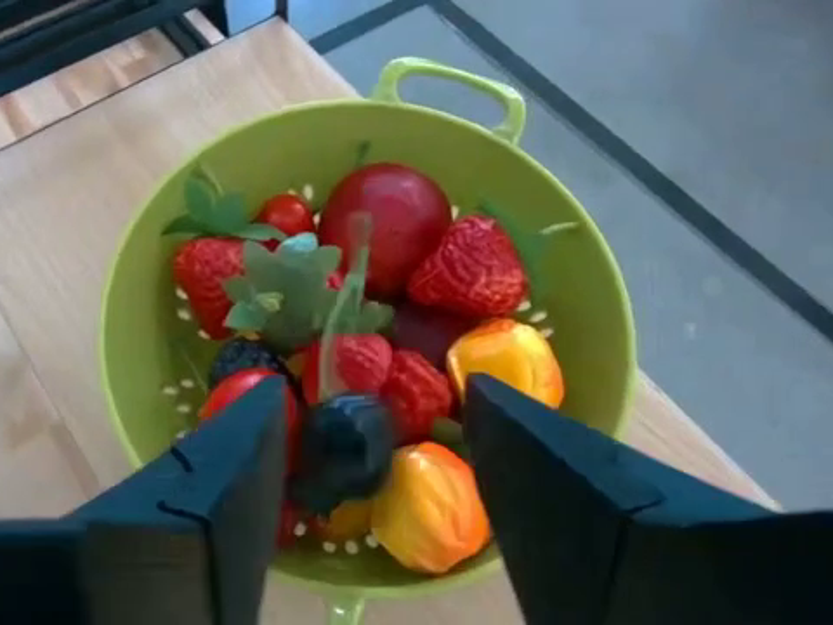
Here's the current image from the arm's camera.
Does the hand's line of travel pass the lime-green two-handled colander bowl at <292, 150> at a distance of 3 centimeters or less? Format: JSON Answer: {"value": false}
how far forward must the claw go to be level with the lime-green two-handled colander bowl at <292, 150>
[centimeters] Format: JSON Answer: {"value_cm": 10.8}
